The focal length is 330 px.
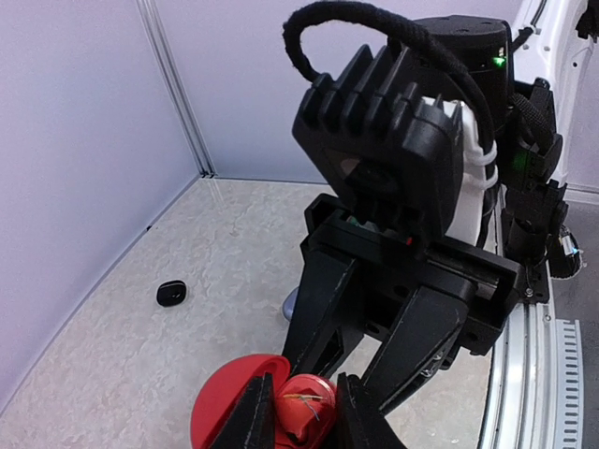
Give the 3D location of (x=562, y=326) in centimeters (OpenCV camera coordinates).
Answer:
(34.7, 13.5, 32.9)

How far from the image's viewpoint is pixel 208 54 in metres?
0.674

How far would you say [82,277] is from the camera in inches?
23.55

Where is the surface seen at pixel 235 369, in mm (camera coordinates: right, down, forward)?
(-22, 48, 101)

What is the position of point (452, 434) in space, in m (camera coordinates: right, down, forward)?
(0.164, 0.227, 0.282)

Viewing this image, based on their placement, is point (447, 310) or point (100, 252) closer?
point (447, 310)

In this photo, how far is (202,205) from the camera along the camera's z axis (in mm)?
740

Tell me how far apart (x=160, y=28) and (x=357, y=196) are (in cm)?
80.7

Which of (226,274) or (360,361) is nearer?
(360,361)

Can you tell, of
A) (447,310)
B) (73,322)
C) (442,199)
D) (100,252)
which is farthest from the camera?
(100,252)

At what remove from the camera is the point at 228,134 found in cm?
81.4

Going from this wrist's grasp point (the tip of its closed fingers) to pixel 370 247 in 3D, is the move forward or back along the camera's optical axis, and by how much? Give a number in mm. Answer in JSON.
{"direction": "forward", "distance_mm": 37}

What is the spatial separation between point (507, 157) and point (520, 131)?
0.025 metres

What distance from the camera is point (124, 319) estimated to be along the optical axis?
20.15 inches

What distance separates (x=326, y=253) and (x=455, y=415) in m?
0.303

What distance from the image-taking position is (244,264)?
0.560 metres

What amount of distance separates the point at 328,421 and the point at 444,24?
179 millimetres

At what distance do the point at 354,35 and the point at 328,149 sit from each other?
560 mm

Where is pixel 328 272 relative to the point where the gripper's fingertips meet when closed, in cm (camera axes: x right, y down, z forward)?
(1.0, -3.2, 3.7)

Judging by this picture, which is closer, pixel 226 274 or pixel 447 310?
pixel 447 310

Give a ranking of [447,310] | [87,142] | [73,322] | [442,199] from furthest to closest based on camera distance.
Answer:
[87,142]
[73,322]
[447,310]
[442,199]

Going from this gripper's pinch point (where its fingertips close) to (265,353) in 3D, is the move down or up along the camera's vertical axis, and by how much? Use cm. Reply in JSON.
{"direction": "down", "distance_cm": 12.1}

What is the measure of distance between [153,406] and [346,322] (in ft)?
1.274

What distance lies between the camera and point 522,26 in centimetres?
19.1

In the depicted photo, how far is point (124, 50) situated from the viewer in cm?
60.8

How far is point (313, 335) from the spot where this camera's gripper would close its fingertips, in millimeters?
27

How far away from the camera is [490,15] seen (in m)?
0.408
